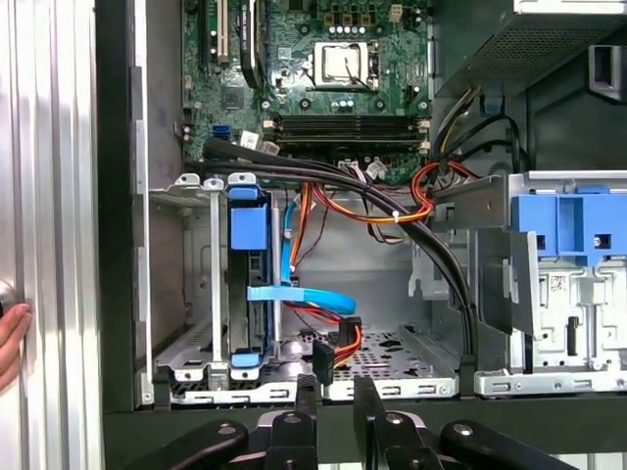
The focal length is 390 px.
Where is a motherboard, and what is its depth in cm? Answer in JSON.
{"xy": [323, 78], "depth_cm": 37.7}
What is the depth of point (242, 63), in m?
0.316
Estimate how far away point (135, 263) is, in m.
0.228
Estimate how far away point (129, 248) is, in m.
0.224
